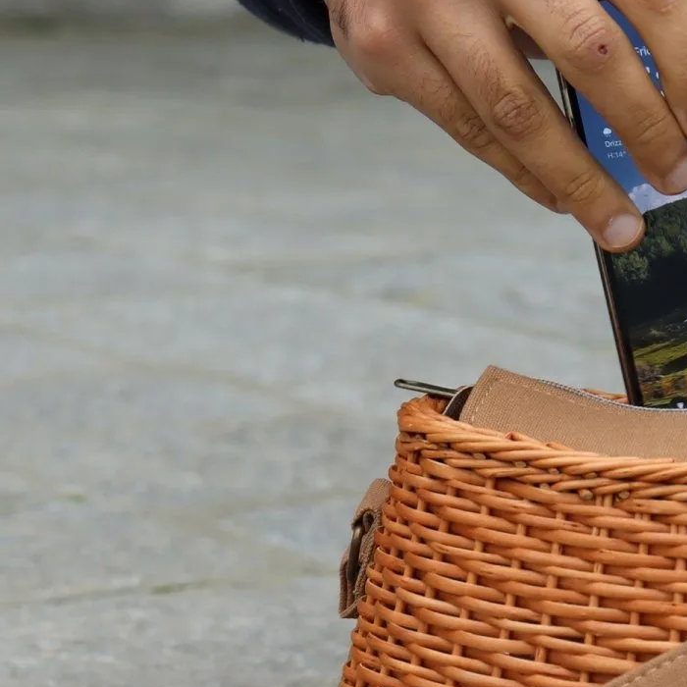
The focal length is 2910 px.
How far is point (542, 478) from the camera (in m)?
0.87
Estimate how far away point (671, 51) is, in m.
0.86
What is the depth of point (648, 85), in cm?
86.9
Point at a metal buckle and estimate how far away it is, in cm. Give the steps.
Position in the image: (355, 551)
Edge pixels: (348, 597), (364, 513)
Size in pixels = √((364 - 348)² + (597 - 513)²) = 86 px
Actual size ≈ 2.8 cm
Distance = focal length · actual size / size in pixels = 2910 · 2.8 / 86 = 94.7 cm
